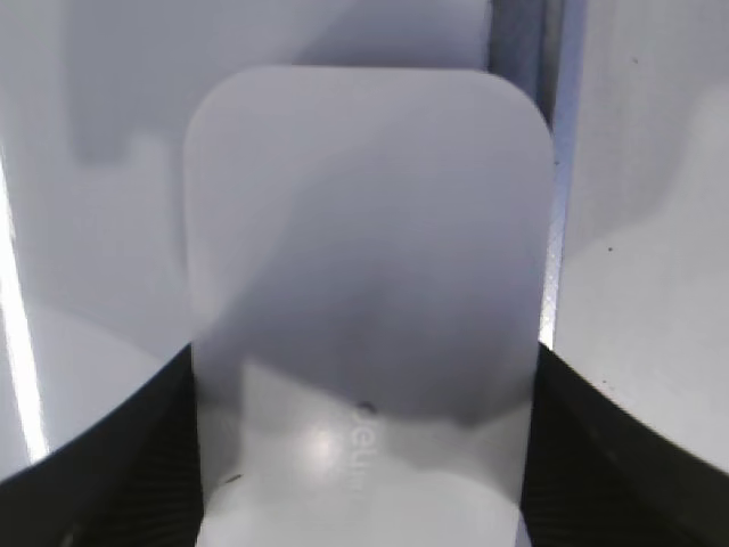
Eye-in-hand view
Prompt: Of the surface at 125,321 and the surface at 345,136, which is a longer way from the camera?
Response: surface at 125,321

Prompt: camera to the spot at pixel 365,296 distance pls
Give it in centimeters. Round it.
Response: 10

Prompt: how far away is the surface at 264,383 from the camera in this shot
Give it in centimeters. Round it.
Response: 10

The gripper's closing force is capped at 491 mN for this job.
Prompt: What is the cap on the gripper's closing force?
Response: 491 mN

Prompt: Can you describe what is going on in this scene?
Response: A pale, smooth object with rounded corners fills the middle of the view, with dark gripper fingers on either side of its lower part. Behind it are light grey surfaces with soft shadows and a strip running up and down on the right. The picture is somewhat blurry, and a bright reflection shows on the lower part of the object.

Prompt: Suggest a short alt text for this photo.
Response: Close-up of a pale rounded object between dark gripper fingers

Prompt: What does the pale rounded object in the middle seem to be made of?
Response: It looks like smooth, slightly shiny plastic.

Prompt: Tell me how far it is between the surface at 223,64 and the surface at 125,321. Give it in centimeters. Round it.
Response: 7

